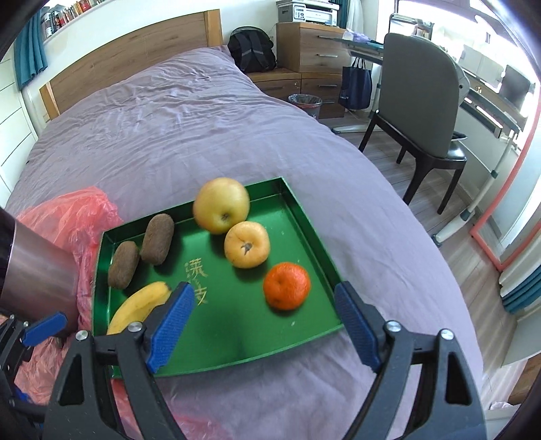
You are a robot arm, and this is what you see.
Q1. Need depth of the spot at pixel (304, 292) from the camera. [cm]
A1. approx. 18.7 centimetres

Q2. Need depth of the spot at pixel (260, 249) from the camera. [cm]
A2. approx. 21.8 centimetres

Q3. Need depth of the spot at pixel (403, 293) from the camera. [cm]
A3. approx. 19.7 centimetres

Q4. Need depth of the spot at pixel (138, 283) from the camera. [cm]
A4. approx. 23.0 centimetres

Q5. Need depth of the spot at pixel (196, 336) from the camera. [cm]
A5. approx. 19.2 centimetres

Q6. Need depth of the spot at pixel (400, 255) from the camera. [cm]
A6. approx. 22.8 centimetres

